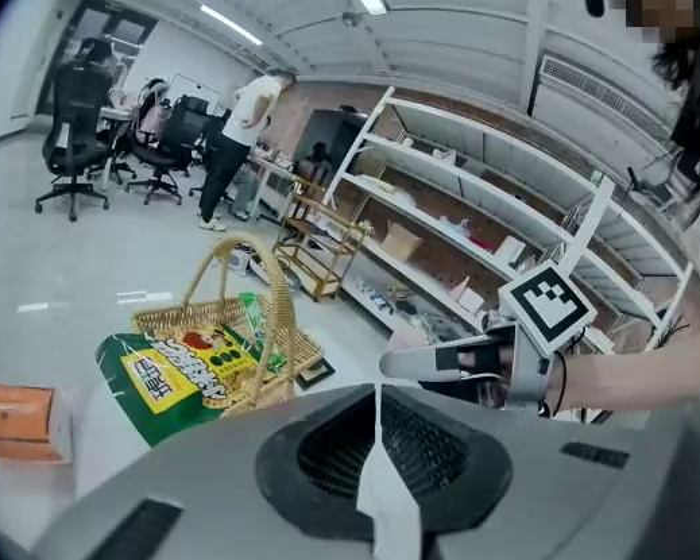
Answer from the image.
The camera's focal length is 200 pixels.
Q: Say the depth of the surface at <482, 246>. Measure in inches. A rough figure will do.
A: Roughly 47 inches.
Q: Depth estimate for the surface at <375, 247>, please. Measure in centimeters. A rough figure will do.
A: Roughly 163 centimeters.
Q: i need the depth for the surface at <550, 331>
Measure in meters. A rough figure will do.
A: Roughly 0.10 meters.
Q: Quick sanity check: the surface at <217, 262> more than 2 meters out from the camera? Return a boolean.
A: False
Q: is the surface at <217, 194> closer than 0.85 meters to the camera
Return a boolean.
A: False
